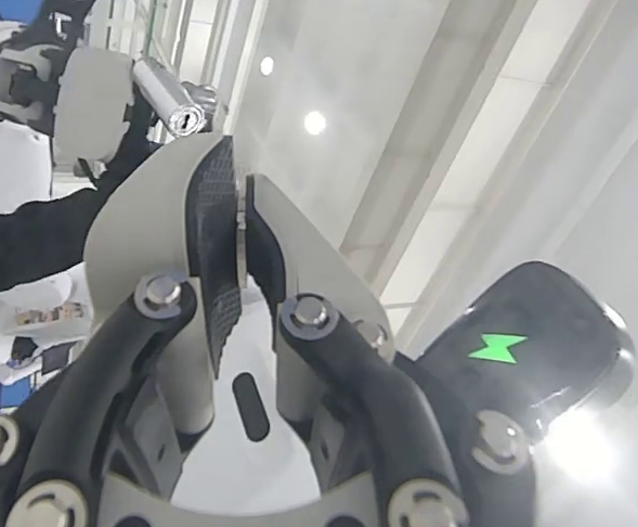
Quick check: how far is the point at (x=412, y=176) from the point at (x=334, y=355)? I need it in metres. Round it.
Approx. 4.86 metres.
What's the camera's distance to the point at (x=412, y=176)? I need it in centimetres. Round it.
Approx. 481 centimetres.
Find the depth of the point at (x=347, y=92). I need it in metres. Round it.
Approx. 4.88 metres.
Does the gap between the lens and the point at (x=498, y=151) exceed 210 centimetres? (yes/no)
Yes.
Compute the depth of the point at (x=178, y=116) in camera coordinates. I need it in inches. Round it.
Approx. 9 inches.
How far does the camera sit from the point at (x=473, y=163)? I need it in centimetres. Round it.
Approx. 406 centimetres.
